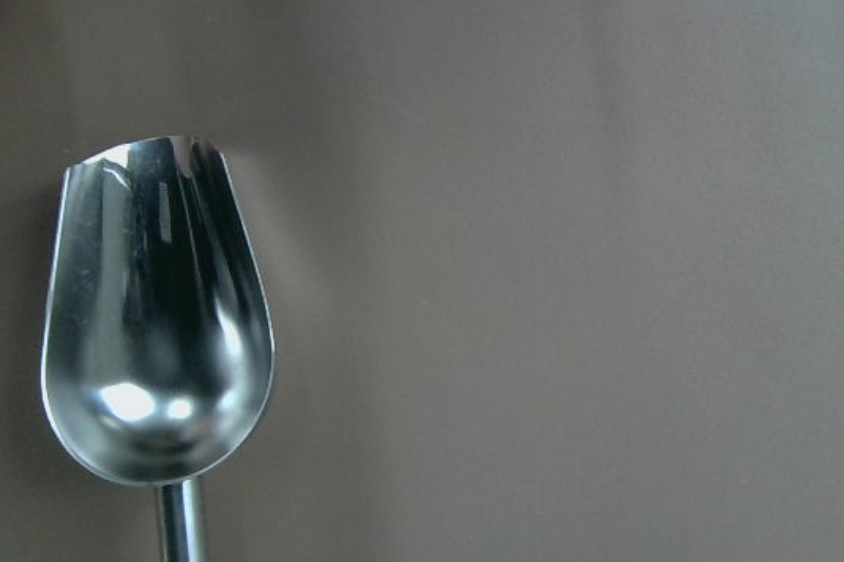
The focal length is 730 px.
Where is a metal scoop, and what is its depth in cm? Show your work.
Location: (158, 332)
Endpoints: (43, 361), (270, 380)
Apparent size = √((270 − 43)² + (380 − 361)²) = 228 px
True size ≈ 9.1 cm
Depth = focal length × true size ÷ apparent size = 730 × 9.1 ÷ 228 = 29.1 cm
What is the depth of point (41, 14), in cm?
32.8
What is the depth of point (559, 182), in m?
0.335
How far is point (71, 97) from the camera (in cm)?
33.0
